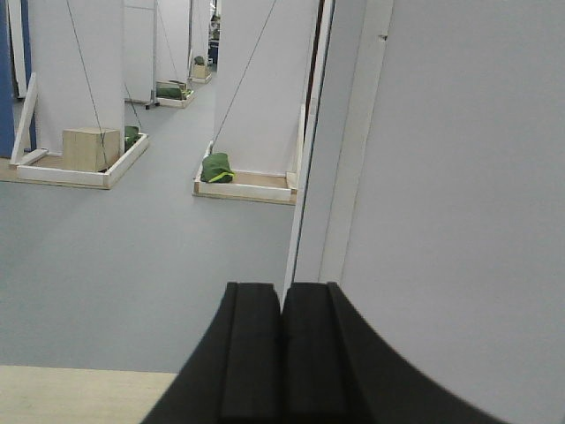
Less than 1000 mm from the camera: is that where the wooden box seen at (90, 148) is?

no

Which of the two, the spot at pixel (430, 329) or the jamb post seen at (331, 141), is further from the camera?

It would be the spot at pixel (430, 329).

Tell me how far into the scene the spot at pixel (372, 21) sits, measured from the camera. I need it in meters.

Looks like 0.457 m.

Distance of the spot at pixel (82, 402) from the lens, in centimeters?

Maybe 117.9 cm.

